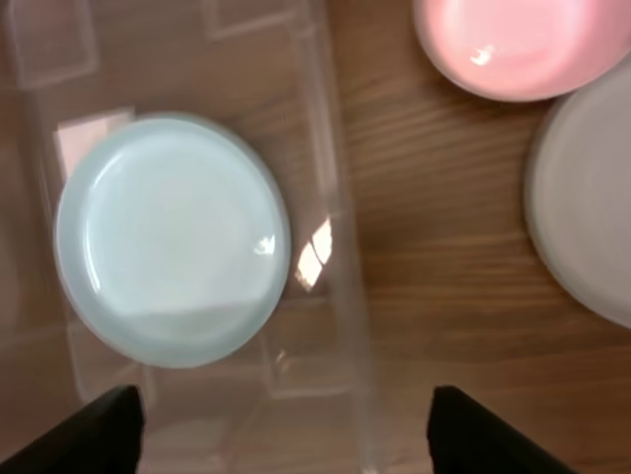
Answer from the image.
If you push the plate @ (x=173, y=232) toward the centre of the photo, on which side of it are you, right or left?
Left.

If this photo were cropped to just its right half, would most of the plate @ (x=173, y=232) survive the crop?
No.

